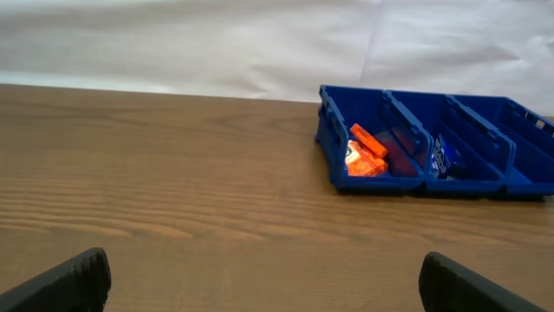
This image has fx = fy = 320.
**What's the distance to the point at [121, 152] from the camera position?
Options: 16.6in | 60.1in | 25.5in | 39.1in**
16.6in

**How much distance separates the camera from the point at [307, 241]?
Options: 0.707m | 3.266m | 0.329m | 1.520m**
0.329m

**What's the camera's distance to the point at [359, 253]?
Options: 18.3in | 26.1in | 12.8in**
12.8in

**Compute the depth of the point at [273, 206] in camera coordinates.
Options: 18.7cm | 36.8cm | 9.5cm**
36.8cm

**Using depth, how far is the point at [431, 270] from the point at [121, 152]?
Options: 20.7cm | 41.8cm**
41.8cm

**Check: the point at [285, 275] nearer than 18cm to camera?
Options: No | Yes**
No

